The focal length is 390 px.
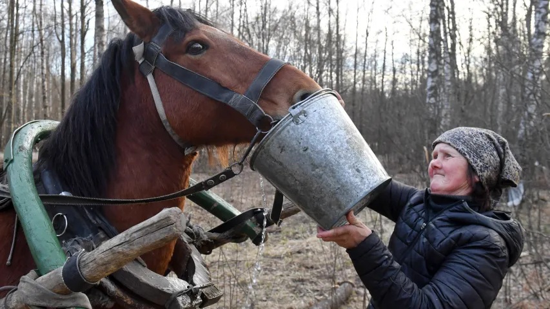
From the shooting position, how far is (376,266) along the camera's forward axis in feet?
4.90

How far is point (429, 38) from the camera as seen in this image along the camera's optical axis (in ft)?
29.9

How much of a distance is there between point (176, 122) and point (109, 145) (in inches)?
13.1

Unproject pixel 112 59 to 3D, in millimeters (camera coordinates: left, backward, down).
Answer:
(766, -1847, -449)

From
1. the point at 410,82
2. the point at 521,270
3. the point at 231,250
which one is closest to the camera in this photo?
the point at 521,270

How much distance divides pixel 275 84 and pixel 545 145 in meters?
5.19

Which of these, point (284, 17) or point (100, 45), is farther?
point (284, 17)

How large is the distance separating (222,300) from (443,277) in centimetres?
349

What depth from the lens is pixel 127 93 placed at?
1.82 m

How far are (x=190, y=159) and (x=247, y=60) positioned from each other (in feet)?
1.81

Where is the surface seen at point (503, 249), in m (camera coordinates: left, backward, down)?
(-0.91, -1.57, 0.38)

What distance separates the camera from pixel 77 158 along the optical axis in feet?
5.72

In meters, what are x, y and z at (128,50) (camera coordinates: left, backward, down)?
(0.69, -1.85, -0.49)

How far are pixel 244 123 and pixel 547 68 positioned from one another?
9082mm

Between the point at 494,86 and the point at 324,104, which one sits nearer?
the point at 324,104

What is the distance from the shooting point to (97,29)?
7902 millimetres

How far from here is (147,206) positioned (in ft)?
5.71

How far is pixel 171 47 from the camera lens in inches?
70.8

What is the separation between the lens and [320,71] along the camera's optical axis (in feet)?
54.0

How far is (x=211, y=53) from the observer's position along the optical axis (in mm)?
1773

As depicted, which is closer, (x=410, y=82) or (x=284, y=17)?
(x=284, y=17)

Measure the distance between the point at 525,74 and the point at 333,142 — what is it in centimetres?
893

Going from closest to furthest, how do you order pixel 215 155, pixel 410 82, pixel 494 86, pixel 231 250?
pixel 215 155 → pixel 231 250 → pixel 494 86 → pixel 410 82
